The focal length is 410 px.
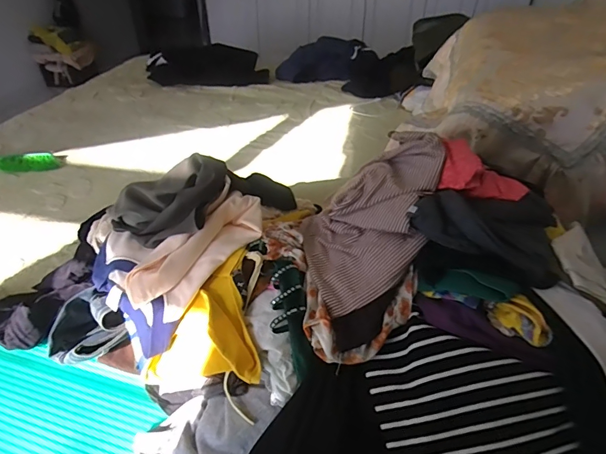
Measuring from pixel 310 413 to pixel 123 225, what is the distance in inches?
16.02

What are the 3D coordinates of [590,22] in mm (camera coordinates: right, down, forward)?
(562, -403, 837)

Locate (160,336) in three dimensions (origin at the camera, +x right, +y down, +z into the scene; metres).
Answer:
(-0.189, 0.145, 0.530)

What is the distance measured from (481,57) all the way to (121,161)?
3.468 feet

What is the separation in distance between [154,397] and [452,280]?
0.445 m

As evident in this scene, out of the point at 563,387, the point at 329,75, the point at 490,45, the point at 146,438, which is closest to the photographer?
the point at 563,387

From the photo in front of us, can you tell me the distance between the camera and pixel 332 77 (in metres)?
1.698

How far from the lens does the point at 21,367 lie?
60.5 centimetres

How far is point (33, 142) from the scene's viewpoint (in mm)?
1290

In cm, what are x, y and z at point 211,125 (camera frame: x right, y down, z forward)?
(-33.1, -36.6, 145.9)

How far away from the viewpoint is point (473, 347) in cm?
49.7

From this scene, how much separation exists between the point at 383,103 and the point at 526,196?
1023 mm

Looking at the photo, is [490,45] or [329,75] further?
[329,75]

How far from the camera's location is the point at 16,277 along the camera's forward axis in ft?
2.741

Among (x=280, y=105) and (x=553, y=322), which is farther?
(x=280, y=105)

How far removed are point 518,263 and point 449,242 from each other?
7.8 centimetres

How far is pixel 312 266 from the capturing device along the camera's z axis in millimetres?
572

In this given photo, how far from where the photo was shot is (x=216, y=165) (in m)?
0.608

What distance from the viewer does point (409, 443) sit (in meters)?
0.471

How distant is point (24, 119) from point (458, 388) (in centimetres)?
158.4

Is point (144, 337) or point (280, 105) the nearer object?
point (144, 337)

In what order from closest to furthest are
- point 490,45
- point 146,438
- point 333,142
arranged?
point 146,438
point 490,45
point 333,142

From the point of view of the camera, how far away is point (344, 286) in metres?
0.544
